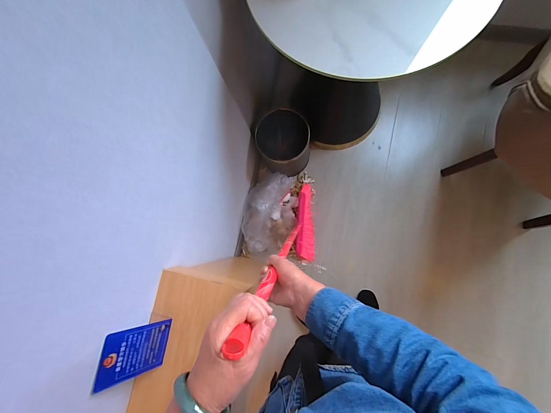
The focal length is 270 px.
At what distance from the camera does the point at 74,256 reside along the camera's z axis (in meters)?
0.369

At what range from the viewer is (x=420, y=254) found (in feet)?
3.667

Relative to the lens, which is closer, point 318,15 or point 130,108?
point 130,108

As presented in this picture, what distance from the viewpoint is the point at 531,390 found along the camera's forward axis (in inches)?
38.13

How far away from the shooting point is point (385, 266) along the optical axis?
1.137m

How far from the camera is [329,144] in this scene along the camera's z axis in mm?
1160

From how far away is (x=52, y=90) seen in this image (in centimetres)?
28.8

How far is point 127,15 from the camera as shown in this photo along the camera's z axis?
360 millimetres

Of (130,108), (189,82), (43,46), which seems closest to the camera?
(43,46)

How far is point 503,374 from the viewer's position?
0.998 meters

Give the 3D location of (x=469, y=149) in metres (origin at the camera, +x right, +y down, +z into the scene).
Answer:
(0.752, -0.222, 1.038)

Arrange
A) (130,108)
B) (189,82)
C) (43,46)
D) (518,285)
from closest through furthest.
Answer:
(43,46), (130,108), (189,82), (518,285)

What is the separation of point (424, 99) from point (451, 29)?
606 millimetres

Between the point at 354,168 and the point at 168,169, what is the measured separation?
845 mm

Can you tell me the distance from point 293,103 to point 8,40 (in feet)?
3.230

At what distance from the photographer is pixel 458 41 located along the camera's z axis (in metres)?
0.536

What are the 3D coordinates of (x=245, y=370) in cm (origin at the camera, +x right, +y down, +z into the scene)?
(-2.9, 16.3, 26.5)

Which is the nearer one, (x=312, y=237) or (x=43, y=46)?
(x=43, y=46)

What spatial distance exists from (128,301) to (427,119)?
47.21 inches

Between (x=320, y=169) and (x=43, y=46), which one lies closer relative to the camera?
(x=43, y=46)

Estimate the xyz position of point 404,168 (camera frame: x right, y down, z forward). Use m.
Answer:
(0.546, -0.162, 1.134)

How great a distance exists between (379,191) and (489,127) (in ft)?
1.473

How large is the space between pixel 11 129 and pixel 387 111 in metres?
1.191
